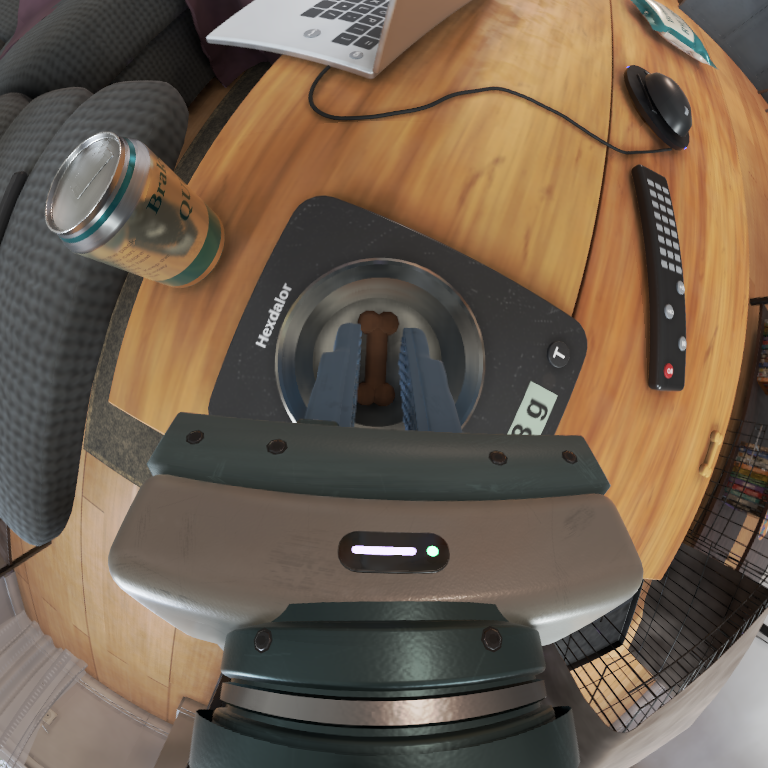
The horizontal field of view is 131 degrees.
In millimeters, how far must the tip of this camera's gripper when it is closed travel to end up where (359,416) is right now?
53

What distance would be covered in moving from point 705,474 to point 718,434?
0.156ft

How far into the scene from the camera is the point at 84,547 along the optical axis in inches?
25.49

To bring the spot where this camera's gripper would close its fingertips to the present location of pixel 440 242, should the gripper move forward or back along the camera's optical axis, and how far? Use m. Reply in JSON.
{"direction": "forward", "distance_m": 0.031}

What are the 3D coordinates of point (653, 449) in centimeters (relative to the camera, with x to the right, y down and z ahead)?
(25.6, 6.2, 24.2)

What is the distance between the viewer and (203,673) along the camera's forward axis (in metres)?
0.700

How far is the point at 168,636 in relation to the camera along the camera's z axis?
683mm

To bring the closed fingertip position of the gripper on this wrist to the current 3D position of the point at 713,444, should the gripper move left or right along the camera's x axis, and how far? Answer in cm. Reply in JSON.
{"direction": "right", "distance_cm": 37.3}

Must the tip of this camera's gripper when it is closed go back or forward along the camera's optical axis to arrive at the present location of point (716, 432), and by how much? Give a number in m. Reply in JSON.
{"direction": "forward", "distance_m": 0.077}

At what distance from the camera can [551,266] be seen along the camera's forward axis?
0.217 meters

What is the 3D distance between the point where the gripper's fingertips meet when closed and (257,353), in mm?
81

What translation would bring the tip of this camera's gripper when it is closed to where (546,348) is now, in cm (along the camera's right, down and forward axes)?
(10.9, -0.4, 4.0)

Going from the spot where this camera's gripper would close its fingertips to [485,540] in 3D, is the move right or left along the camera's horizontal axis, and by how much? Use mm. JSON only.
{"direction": "right", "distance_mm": 20}

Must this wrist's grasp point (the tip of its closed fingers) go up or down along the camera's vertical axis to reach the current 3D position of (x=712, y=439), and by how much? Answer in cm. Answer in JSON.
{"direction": "down", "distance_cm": 8.2}

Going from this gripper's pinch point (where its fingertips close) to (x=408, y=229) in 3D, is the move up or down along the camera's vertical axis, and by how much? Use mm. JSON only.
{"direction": "up", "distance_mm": 76}

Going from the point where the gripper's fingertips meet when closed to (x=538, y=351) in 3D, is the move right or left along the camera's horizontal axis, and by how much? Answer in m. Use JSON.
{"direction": "right", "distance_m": 0.103}

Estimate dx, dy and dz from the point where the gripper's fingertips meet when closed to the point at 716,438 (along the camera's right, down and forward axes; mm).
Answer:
(374, 81, 76)

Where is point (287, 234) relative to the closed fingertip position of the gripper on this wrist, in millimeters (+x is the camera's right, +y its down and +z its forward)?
(-58, -73, 25)
